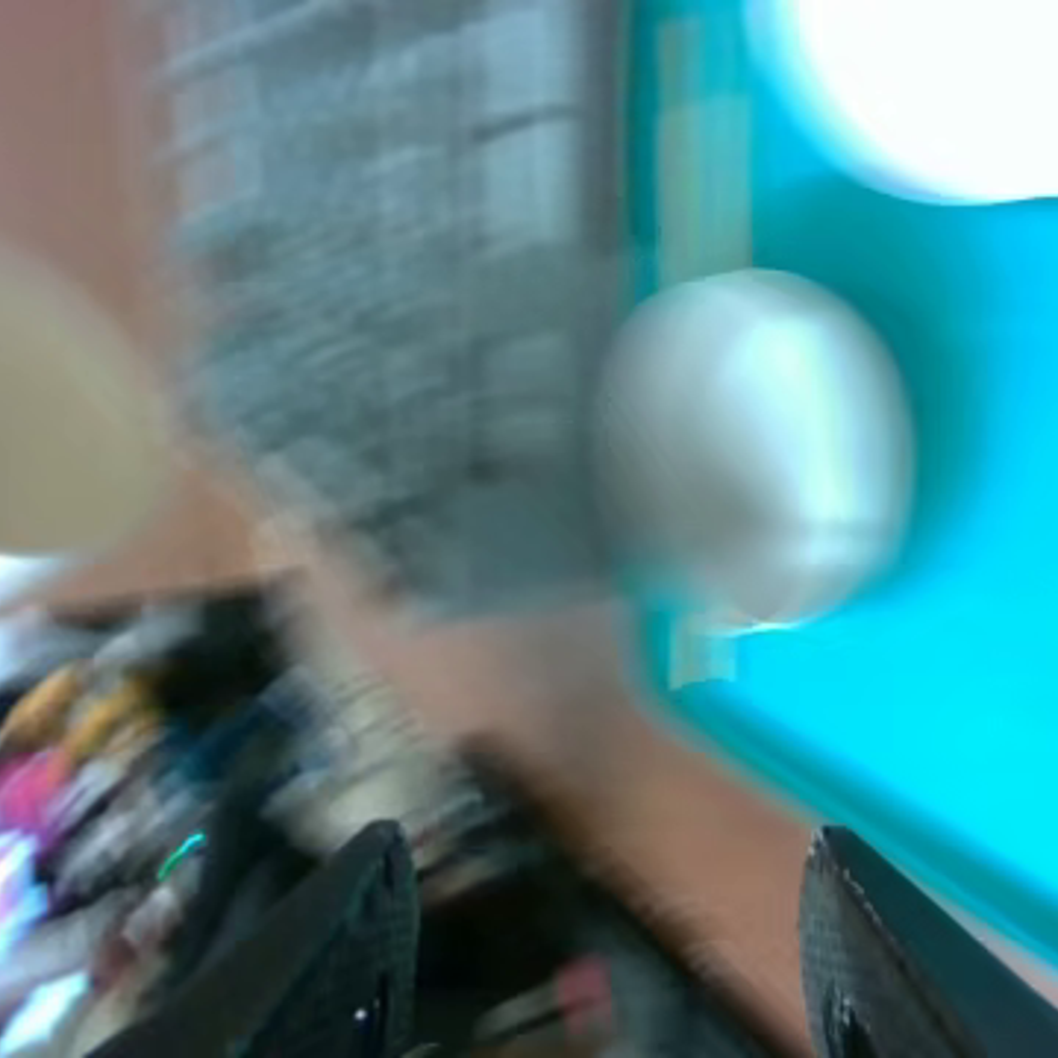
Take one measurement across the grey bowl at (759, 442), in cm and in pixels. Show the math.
Real size: about 12.6 cm
Opposite edges: (701, 279), (815, 616)
Apparent size = sqrt((815 - 701)^2 + (616 - 279)^2) = 356 px
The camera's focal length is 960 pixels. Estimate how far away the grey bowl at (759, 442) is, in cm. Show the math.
Depth = focal length * real size / apparent size = 960 * 12.6 / 356 = 34.0 cm
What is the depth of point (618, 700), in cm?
47.4
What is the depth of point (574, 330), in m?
0.420
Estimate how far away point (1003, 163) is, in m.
0.259
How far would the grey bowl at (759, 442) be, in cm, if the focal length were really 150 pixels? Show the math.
Depth = focal length * real size / apparent size = 150 * 12.6 / 356 = 5.3 cm
